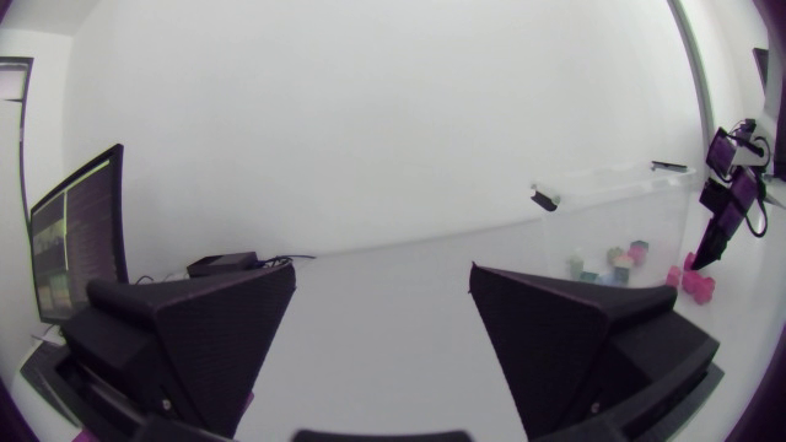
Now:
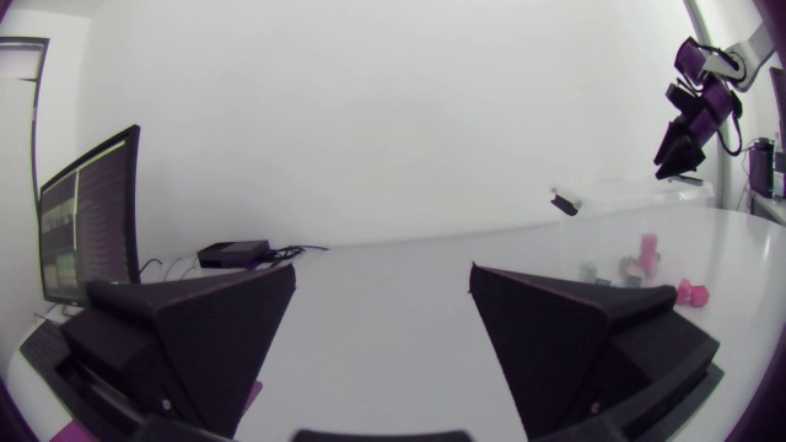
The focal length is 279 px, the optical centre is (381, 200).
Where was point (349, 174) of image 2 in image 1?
[332, 182]
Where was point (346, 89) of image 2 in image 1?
[326, 97]
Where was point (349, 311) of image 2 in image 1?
[337, 317]
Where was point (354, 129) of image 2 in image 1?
[335, 136]
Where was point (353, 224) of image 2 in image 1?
[338, 230]
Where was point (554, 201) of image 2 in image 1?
[534, 198]
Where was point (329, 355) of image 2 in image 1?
[319, 361]
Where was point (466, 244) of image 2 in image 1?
[451, 245]
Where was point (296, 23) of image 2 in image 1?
[274, 34]
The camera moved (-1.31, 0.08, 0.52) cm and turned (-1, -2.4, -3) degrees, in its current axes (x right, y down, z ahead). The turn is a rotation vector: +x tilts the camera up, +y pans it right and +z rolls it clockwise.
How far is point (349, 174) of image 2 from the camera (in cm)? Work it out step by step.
In image 1: (332, 182)
Lens distortion: small
Corrected for the turn = (332, 182) rotated by (1, 2.4, 3) degrees = (345, 175)
Shift in x = 345 - 349 = -4 px, too small to triangulate
Estimated depth: about 79.7 cm
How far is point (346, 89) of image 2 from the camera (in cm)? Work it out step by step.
In image 1: (326, 97)
Lens distortion: small
Corrected for the turn = (326, 97) rotated by (1, 2.4, 3) degrees = (343, 90)
Shift in x = 343 - 346 = -3 px, too small to triangulate
Estimated depth: about 75.2 cm
